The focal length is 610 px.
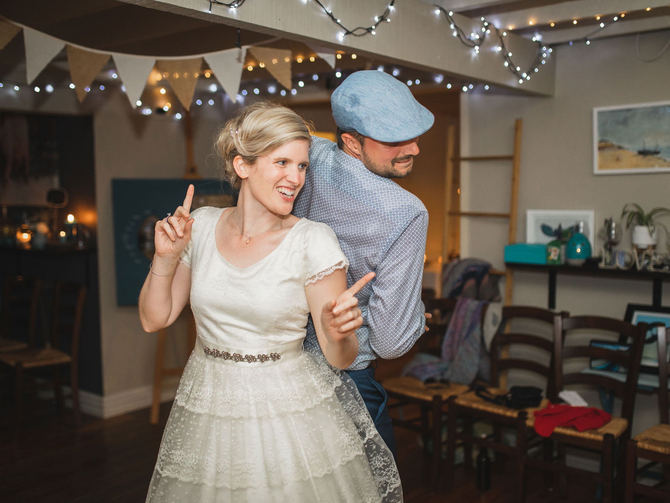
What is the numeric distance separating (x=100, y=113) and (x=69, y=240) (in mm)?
1034

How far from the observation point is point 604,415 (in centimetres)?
309

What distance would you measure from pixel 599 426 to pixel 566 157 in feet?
5.55

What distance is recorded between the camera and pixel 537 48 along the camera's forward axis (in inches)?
144

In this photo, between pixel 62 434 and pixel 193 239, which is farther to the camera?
pixel 62 434

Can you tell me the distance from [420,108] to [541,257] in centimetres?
235

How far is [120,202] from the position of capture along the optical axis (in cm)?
462

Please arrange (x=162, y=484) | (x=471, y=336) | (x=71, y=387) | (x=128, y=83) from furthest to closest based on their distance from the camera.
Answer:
(x=71, y=387) > (x=471, y=336) > (x=128, y=83) > (x=162, y=484)

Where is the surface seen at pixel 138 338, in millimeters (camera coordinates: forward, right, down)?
(4847, -1555, 688)

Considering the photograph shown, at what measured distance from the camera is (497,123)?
412cm

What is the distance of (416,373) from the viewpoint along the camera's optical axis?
3872 millimetres

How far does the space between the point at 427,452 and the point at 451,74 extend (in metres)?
2.35

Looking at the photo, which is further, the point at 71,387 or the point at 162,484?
the point at 71,387

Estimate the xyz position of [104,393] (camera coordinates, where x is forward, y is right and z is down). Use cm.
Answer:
(467, -175, 108)

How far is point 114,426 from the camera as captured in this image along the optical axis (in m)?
4.50

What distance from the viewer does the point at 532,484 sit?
3542mm

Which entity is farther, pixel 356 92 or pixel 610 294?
pixel 610 294

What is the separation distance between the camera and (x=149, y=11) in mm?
3222

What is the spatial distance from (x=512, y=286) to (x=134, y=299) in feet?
9.10

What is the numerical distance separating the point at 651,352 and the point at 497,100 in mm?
1863

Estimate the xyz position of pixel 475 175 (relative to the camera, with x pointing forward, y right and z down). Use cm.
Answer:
(427, 99, -53)

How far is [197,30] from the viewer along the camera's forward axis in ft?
11.9

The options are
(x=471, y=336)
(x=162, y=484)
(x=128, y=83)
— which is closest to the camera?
(x=162, y=484)
